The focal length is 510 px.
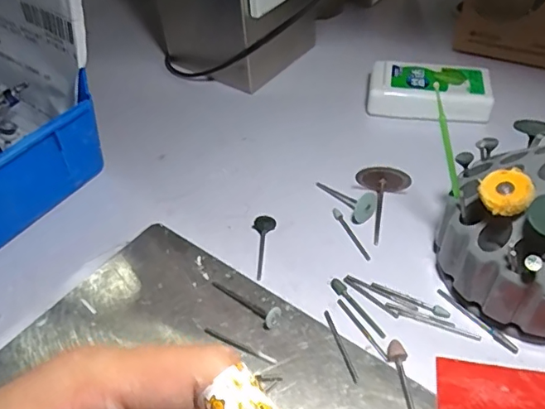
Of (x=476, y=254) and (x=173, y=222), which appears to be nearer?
(x=476, y=254)

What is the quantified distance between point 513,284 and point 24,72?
0.334 meters

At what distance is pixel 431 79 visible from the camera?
0.393 m

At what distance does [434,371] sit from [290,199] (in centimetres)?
14.3

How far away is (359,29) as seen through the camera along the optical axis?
0.516 m

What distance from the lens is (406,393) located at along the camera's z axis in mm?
248

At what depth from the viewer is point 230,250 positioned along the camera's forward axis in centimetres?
31.7

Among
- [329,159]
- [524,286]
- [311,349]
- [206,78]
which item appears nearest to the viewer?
[524,286]

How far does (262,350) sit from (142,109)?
24.0 cm

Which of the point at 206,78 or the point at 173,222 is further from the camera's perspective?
the point at 206,78

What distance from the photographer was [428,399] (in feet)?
0.808

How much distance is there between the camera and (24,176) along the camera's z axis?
1.022ft

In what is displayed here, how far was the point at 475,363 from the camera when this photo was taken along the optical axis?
0.259 meters

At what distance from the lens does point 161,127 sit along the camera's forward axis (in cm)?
40.0

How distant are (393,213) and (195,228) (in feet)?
0.422

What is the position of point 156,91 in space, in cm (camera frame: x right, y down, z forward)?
(-9.8, -9.6, 43.2)

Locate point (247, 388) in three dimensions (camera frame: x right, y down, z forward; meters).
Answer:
(-0.007, 0.053, 0.145)

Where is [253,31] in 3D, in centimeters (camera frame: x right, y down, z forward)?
(-1.5, -13.4, 39.4)

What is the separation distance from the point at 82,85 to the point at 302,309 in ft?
0.644

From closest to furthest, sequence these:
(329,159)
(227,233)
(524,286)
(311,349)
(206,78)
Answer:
(524,286), (311,349), (227,233), (329,159), (206,78)

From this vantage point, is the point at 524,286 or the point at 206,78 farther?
the point at 206,78

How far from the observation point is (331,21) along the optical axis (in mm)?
512

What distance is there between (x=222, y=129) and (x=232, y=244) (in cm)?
11.3
